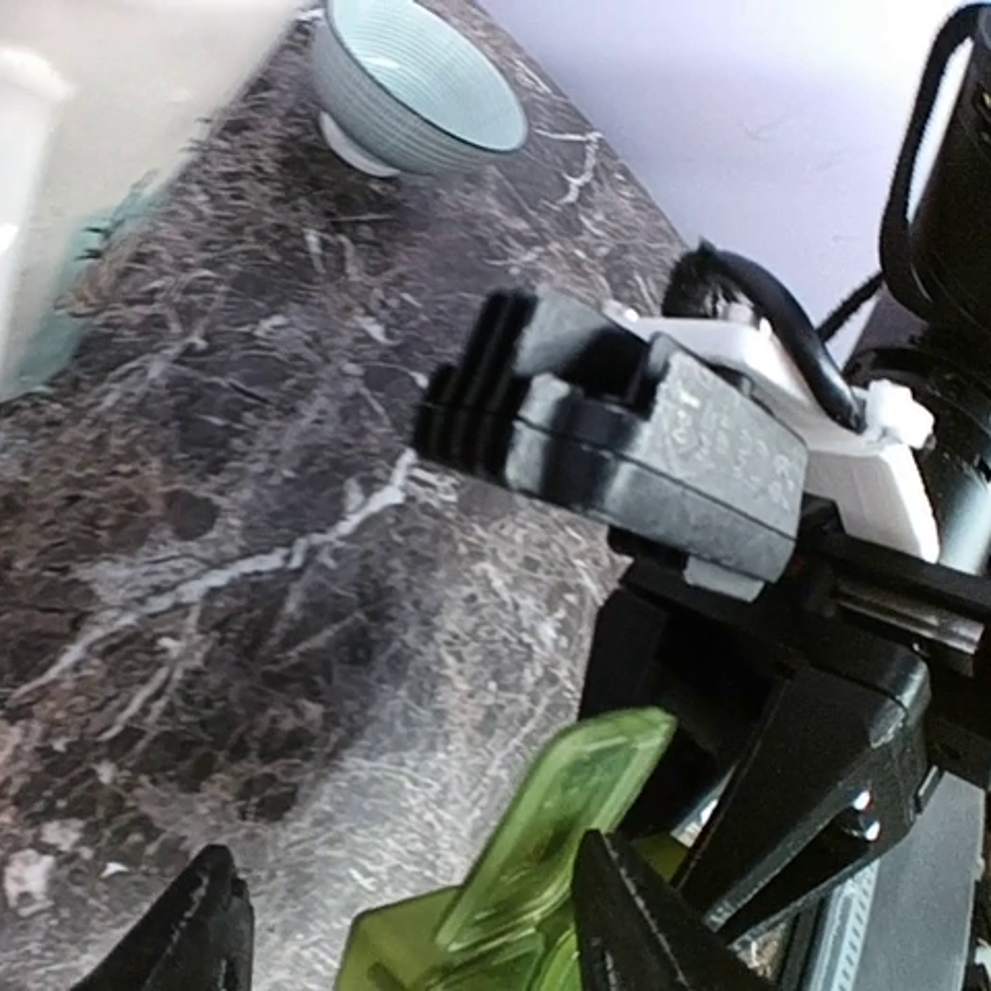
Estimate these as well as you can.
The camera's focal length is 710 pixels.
1. Is the mug's pixel x-coordinate greater than half the image width?
no
2. Which way should the wrist camera pan, left or right, to bring the mug to the middle of the image?
left
